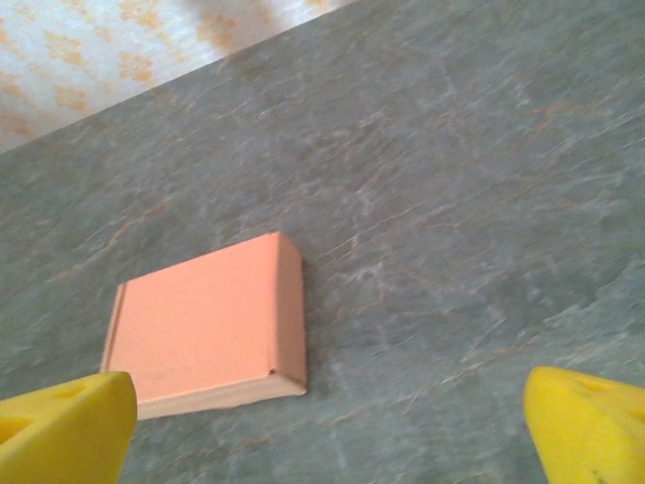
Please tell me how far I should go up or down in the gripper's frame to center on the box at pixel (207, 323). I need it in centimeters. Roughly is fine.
10 cm down
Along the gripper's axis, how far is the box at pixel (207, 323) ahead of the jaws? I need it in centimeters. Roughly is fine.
roughly 15 cm
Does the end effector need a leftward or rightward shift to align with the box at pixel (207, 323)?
left
